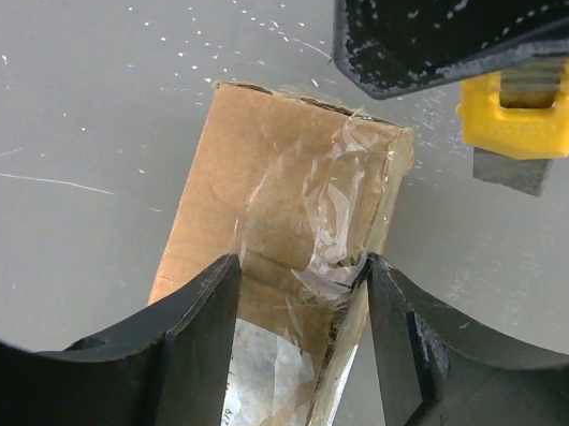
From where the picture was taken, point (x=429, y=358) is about 7 cm away.
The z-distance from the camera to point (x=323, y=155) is 14 cm.
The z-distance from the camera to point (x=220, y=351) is 12 cm.
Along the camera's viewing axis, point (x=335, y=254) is 14 cm out.
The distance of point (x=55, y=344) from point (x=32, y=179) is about 10 cm.
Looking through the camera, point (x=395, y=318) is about 10 cm away.
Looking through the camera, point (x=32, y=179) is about 26 cm away.
